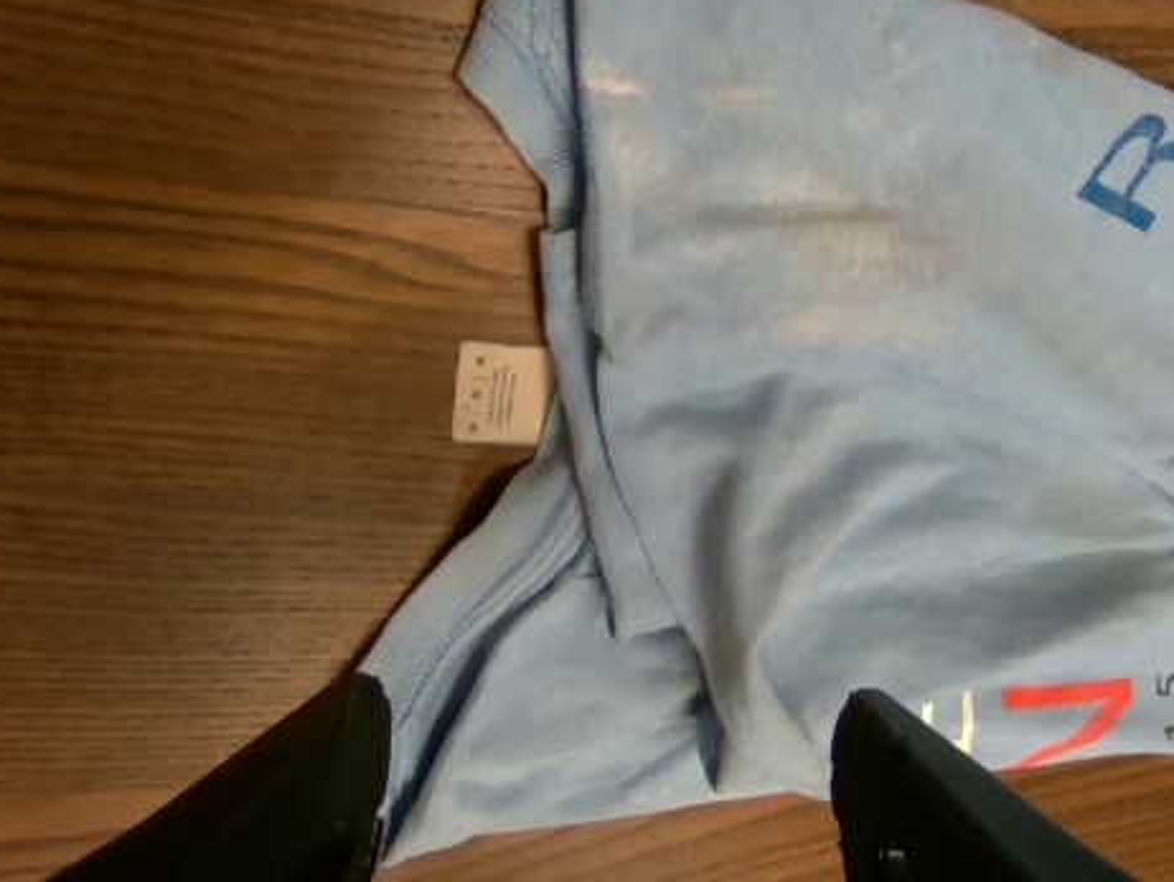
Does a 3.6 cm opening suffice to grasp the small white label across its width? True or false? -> true
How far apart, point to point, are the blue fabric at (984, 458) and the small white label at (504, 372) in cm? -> 15
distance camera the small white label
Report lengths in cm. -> 21
